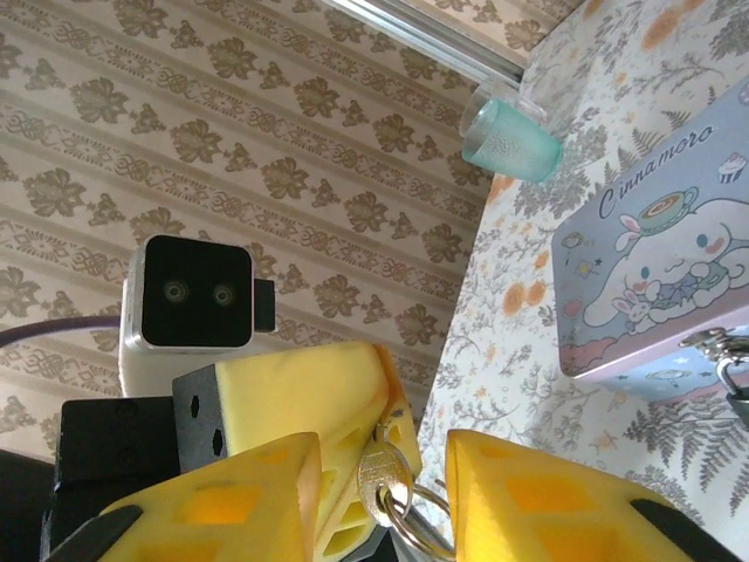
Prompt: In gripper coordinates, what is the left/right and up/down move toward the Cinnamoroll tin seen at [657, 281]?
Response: It's 155 millimeters to the right and 35 millimeters down in the gripper's frame.

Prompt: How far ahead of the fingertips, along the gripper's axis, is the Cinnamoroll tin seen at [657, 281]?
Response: Approx. 156 millimeters.

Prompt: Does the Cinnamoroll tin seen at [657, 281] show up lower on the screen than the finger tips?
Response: No.

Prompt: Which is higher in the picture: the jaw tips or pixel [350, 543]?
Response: The jaw tips are higher in the picture.

